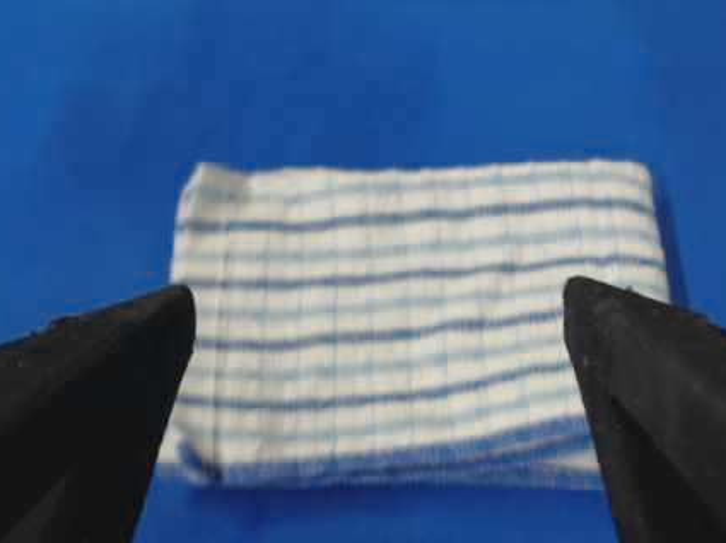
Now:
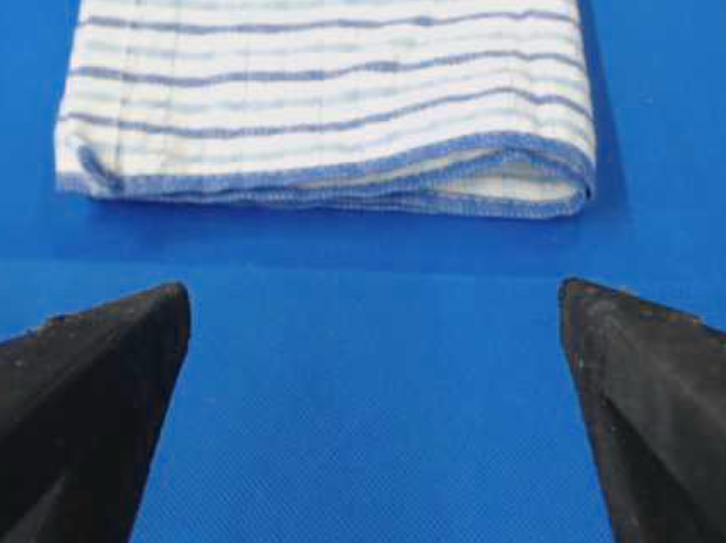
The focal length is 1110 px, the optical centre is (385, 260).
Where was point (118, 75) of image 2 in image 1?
[211, 345]
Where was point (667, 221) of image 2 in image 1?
out of view
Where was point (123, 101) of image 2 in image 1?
[218, 374]
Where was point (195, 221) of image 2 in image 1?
[291, 501]
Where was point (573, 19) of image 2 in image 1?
[657, 262]
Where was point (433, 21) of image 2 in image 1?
[516, 269]
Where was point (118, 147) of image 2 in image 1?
[215, 431]
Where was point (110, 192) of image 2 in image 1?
[209, 482]
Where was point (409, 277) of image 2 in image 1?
out of view
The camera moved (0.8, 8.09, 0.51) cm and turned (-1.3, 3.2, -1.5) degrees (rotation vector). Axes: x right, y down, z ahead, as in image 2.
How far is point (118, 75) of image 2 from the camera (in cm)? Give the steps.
In image 1: (211, 345)
Lens distortion: small
With the camera's turn undone = (211, 345) rotated by (1.3, -3.2, 1.5) degrees = (145, 315)
Disparity in y = 315 - 75 = 240 px
Pixels from centre = 315 - 260 = 55 px
Depth = (focal length × move down - pixels from centre × move ahead) / disparity = (1110 × 8.09 - 55 × 0.51) / 240 = (8979.9 - 28.05) / 240 = 8951.85 / 240 = 37.3 cm
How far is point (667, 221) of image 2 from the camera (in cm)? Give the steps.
In image 1: out of view, so can't triangulate
Estimated depth ≈ 36.0 cm
